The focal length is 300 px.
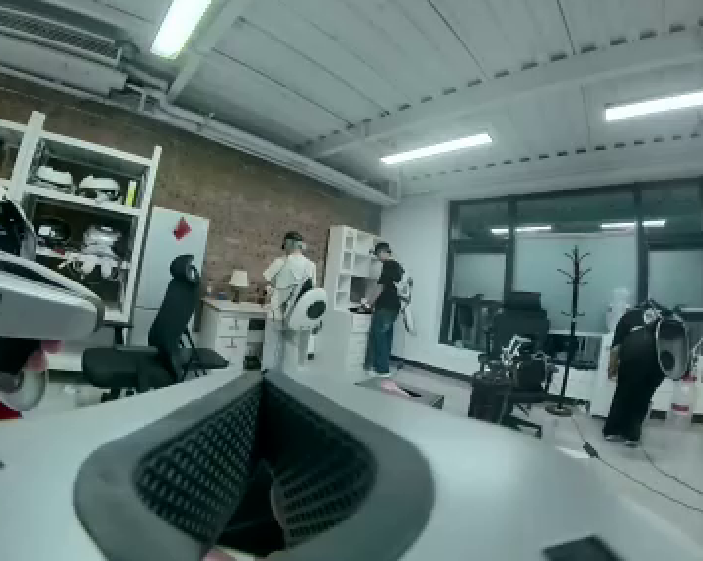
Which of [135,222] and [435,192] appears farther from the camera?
[435,192]

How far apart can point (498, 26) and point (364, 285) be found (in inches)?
146.17

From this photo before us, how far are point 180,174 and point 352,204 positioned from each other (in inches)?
108.55

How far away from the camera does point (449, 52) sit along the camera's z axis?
6.468ft

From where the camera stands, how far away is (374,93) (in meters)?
2.61

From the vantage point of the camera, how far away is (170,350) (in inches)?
63.49

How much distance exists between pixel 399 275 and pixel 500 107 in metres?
2.24

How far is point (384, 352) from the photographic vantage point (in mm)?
3980

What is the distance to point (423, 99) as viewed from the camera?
2.67m

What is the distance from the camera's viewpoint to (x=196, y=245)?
235.3 centimetres

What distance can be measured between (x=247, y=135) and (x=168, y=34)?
5.441 feet

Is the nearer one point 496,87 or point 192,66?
point 192,66

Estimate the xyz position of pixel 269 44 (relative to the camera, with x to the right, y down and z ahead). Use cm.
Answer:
(-56.6, -189.6, 188.8)

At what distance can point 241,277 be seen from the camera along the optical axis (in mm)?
3350

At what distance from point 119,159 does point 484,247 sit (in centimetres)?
463.9

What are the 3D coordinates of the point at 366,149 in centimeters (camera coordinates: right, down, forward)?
(24.9, -169.8, 374.3)

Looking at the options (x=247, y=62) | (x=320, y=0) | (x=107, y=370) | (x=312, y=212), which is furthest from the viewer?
(x=312, y=212)

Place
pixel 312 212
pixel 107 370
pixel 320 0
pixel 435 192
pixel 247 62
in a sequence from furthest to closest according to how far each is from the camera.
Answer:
pixel 435 192 → pixel 312 212 → pixel 247 62 → pixel 320 0 → pixel 107 370

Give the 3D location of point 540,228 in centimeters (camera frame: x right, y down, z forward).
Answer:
(257.2, -61.2, 391.5)

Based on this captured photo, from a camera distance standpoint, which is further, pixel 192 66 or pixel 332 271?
pixel 332 271

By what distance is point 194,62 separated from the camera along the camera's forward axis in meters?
1.78

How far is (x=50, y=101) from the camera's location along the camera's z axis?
5.189 feet

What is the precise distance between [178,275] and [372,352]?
9.403 feet
